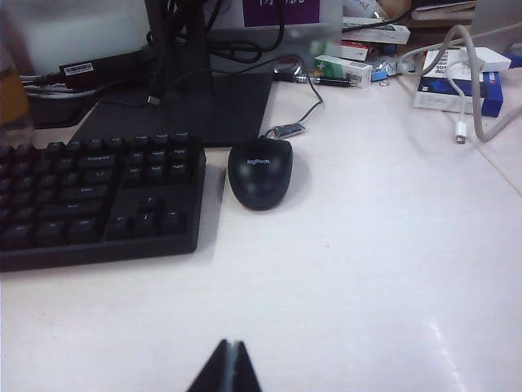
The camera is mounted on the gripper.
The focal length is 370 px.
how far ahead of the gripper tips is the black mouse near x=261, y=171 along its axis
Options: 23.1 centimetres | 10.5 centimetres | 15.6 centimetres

23.1 centimetres

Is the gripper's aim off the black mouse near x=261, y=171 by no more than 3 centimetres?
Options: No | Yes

No

